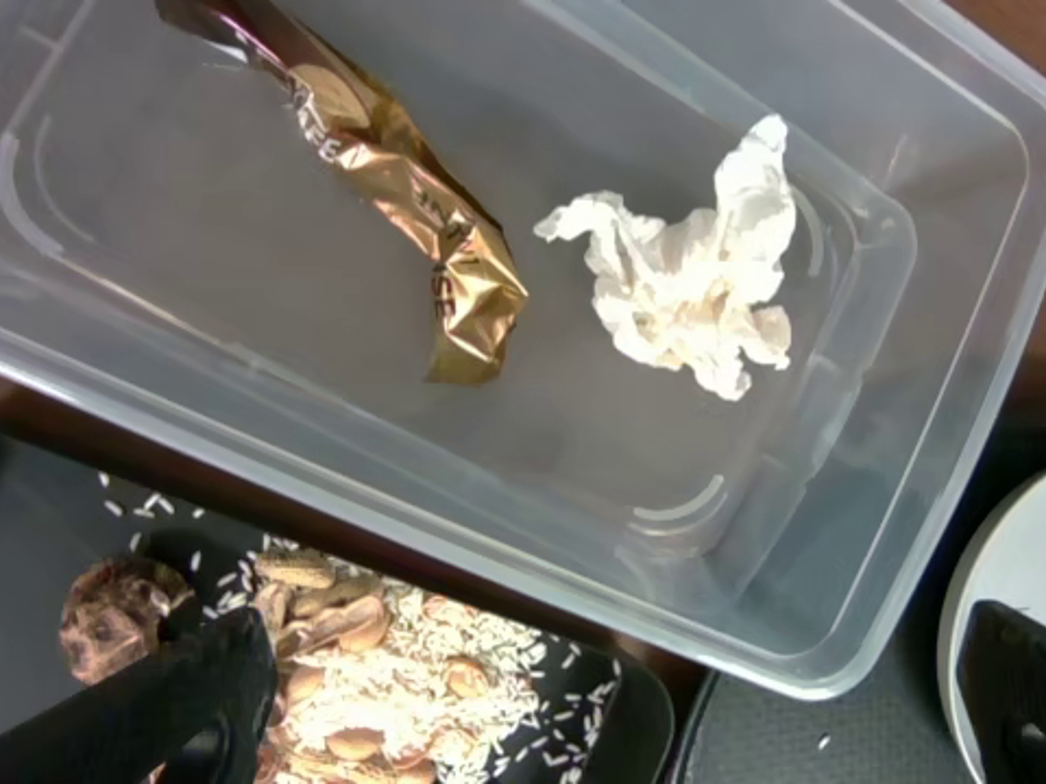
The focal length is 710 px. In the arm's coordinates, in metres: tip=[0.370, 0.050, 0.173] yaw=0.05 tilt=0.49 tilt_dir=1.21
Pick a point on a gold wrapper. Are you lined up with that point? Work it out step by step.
Gold wrapper: pixel (393, 184)
Where the gripper would land: (519, 476)
Gap right in the picture: about -0.045 m
Gap up in the picture: about 0.100 m
Picture right, in the arm's axes = (cos(yaw), sin(yaw)) = (cos(0.05), sin(0.05)) = (0.999, 0.050)
Picture up, in the arm's axes = (-sin(yaw), cos(yaw)) = (-0.050, 0.999)
Move = gap right * picture right + gap up * picture up = -0.045 * (0.999, 0.050) + 0.100 * (-0.050, 0.999) = (-0.050, 0.098) m
New position = tip + move = (0.370, 0.050) + (-0.050, 0.098) = (0.320, 0.148) m
Distance to move = sqrt((-0.050)^2 + 0.098^2) = 0.110 m
Lined up (within 0.02 m)? 0.110 >= 0.02, so no
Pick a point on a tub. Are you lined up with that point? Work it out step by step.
Tub: pixel (970, 327)
Where the gripper would land: (519, 476)
Gap right in the picture: about 0.127 m
Gap up in the picture: about 0.054 m
Picture right, in the arm's axes = (cos(yaw), sin(yaw)) = (cos(0.05), sin(0.05)) = (0.999, 0.050)
Picture up, in the arm's axes = (-sin(yaw), cos(yaw)) = (-0.050, 0.999)
Move = gap right * picture right + gap up * picture up = 0.127 * (0.999, 0.050) + 0.054 * (-0.050, 0.999) = (0.124, 0.060) m
New position = tip + move = (0.370, 0.050) + (0.124, 0.060) = (0.494, 0.110) m
Distance to move = sqrt(0.124^2 + 0.060^2) = 0.138 m
Lined up (within 0.02 m)? 0.138 >= 0.02, so no
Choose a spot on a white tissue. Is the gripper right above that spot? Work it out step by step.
White tissue: pixel (687, 271)
Where the gripper would land: (519, 476)
Gap right in the picture: about 0.052 m
Gap up in the picture: about 0.074 m
Picture right, in the arm's axes = (cos(yaw), sin(yaw)) = (cos(0.05), sin(0.05)) = (0.999, 0.050)
Picture up, in the arm's axes = (-sin(yaw), cos(yaw)) = (-0.050, 0.999)
Move = gap right * picture right + gap up * picture up = 0.052 * (0.999, 0.050) + 0.074 * (-0.050, 0.999) = (0.048, 0.077) m
New position = tip + move = (0.370, 0.050) + (0.048, 0.077) = (0.418, 0.127) m
Distance to move = sqrt(0.048^2 + 0.077^2) = 0.091 m
Lined up (within 0.02 m)? 0.091 >= 0.02, so no
